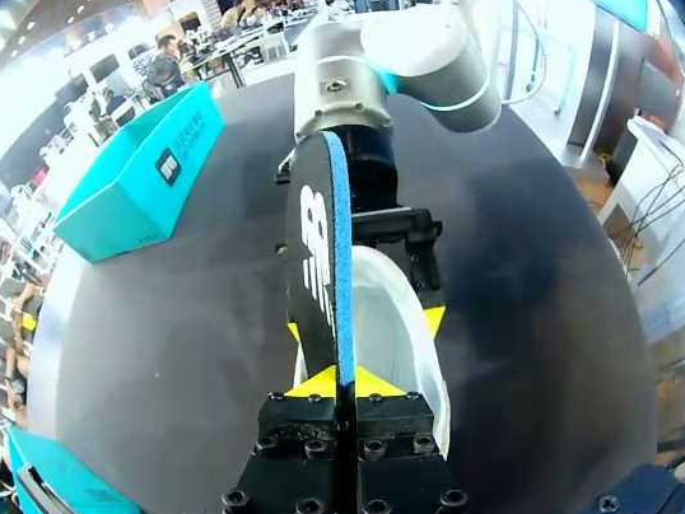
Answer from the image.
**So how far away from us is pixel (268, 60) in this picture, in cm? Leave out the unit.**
188.2

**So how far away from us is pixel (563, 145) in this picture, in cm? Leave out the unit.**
131.0

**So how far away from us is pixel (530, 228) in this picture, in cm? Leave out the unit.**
26.5

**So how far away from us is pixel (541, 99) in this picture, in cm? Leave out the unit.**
174.9

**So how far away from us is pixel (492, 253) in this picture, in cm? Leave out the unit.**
25.8

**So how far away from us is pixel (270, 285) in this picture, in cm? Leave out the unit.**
28.9

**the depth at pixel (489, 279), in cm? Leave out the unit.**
24.4

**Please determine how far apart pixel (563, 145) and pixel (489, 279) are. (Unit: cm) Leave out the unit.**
195.9

